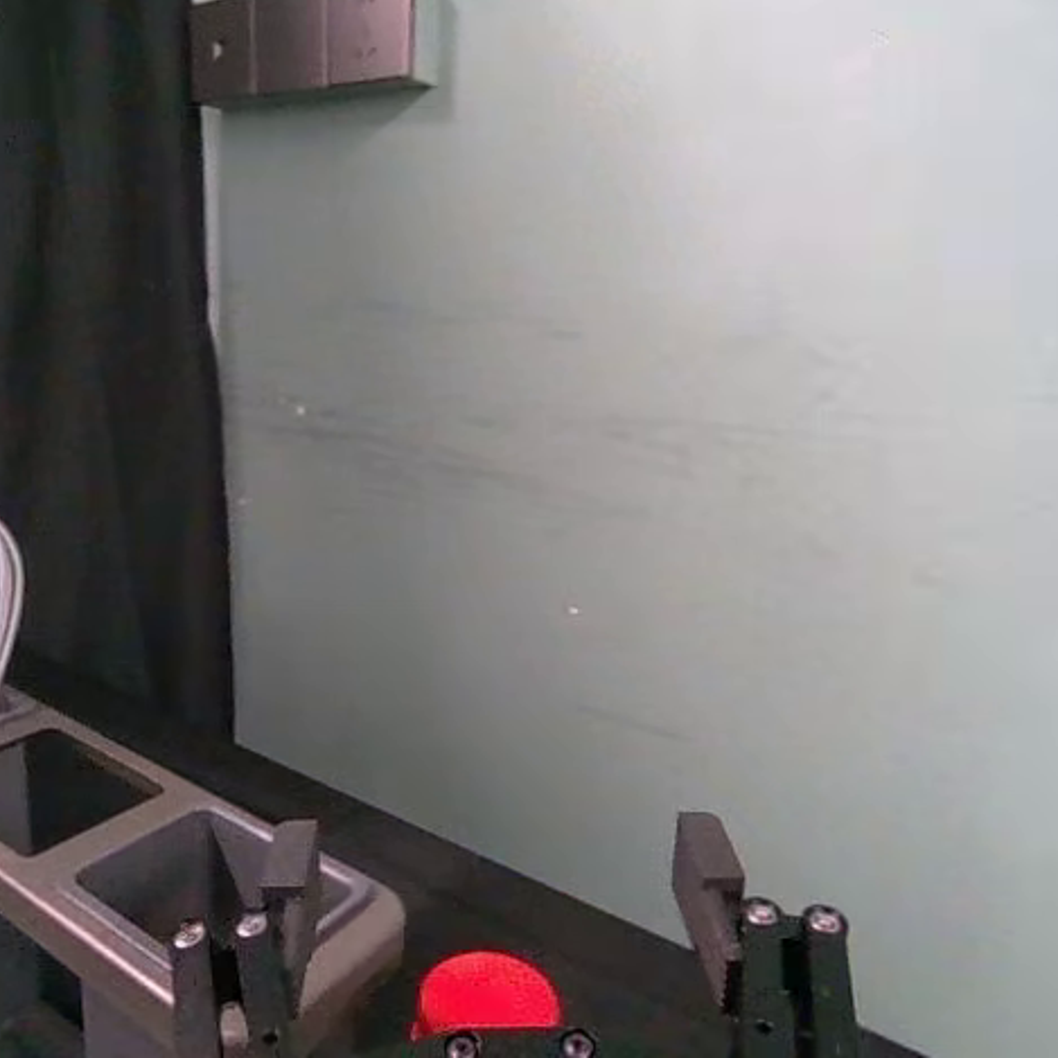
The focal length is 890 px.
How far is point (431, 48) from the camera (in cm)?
72.2
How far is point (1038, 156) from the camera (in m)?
0.523
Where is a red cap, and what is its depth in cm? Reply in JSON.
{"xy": [474, 989], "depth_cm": 17.9}
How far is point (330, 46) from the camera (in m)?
0.744
